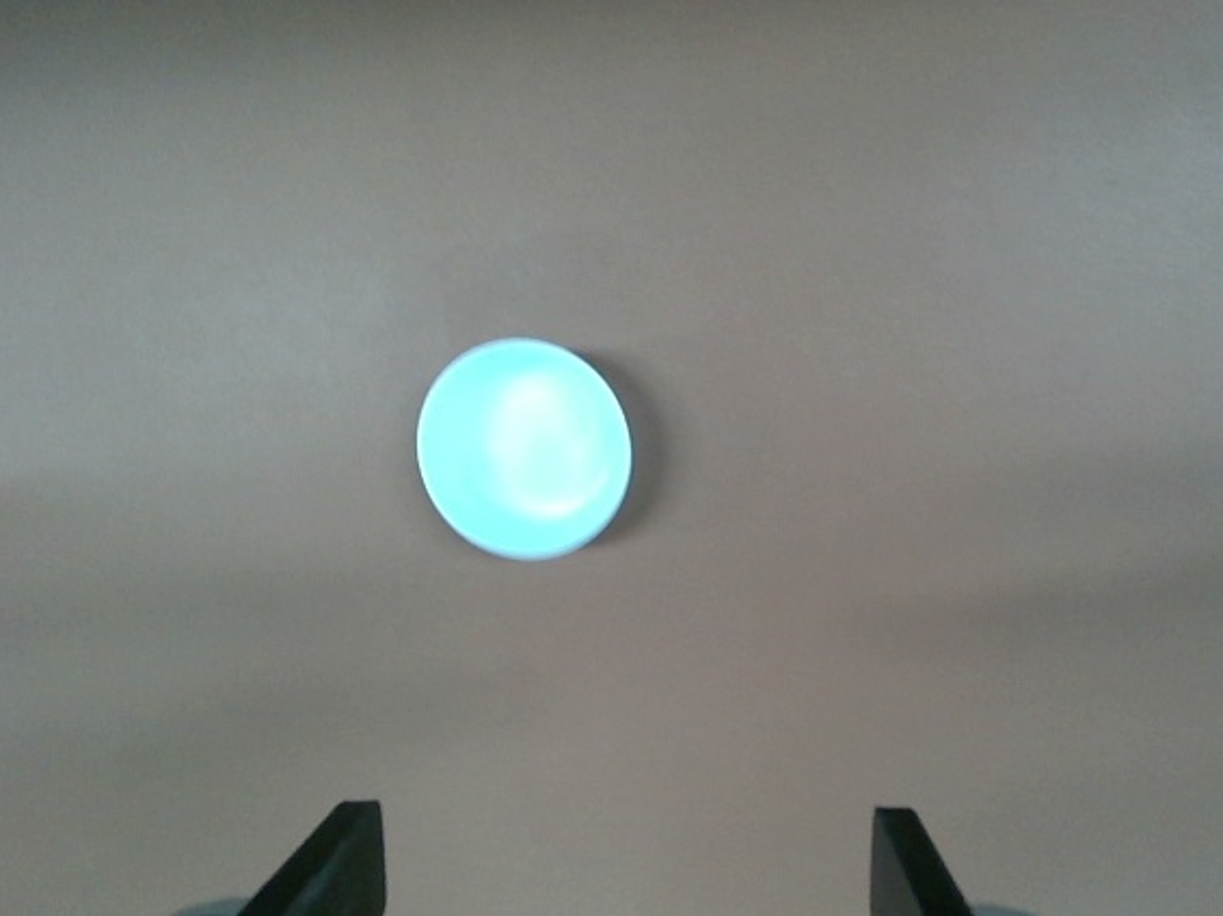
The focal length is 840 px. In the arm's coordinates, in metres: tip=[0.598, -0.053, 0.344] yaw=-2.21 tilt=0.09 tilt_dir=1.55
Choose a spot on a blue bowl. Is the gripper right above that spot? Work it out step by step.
Blue bowl: pixel (523, 448)
Spot straight below the gripper: (709, 524)
Gap right in the picture ≈ -0.110 m
Gap up in the picture ≈ 0.047 m
Picture right, in the arm's axes = (cos(yaw), sin(yaw)) = (cos(-2.21), sin(-2.21)) = (-0.597, -0.803)
Picture up, in the arm's axes = (-sin(yaw), cos(yaw)) = (0.803, -0.597)
Move = gap right × picture right + gap up × picture up = -0.110 × (-0.597, -0.803) + 0.047 × (0.803, -0.597) = (0.103, 0.060) m
Target = tip + move = (0.598, -0.053) + (0.103, 0.060) = (0.701, 0.007) m
Distance to move = √(0.103² + 0.060²) = 0.119 m
Lined up (within 0.02 m)? 0.119 ≥ 0.02, so no
